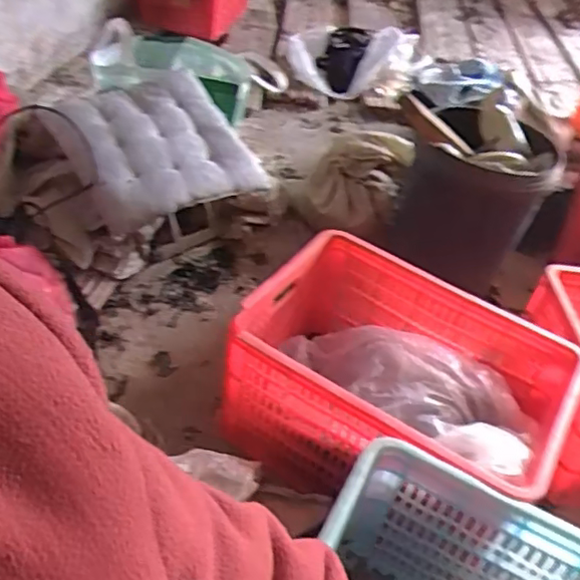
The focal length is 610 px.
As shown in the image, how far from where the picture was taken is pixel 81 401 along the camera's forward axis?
0.21 m

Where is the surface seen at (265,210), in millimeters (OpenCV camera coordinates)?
(-68, -222, 1698)

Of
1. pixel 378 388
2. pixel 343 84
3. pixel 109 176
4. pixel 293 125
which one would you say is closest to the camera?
pixel 378 388

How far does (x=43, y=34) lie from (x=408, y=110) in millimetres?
1370

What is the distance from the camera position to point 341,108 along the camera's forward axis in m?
2.52

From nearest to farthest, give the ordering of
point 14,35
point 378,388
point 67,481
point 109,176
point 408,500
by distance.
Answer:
point 67,481
point 408,500
point 378,388
point 109,176
point 14,35

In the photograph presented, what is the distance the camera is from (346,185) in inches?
66.75

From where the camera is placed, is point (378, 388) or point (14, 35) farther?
point (14, 35)

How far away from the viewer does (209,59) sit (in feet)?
6.18

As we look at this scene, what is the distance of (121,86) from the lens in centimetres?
158.8

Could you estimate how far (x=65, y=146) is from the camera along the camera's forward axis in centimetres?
138.8

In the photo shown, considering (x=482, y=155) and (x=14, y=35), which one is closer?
(x=482, y=155)

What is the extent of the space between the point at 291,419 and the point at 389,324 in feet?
1.07

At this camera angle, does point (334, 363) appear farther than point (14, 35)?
No

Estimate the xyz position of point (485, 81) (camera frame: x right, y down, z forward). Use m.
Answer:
(0.646, -0.689, 2.018)

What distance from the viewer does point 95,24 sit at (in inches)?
99.76

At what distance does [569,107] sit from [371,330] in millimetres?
1918

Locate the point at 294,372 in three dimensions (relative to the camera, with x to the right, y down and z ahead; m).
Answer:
(0.007, 0.129, 0.950)

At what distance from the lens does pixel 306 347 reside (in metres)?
1.25

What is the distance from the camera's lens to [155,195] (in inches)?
52.99

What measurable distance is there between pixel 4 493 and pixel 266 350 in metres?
0.77

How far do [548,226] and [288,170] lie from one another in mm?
943

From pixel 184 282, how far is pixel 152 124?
386 mm
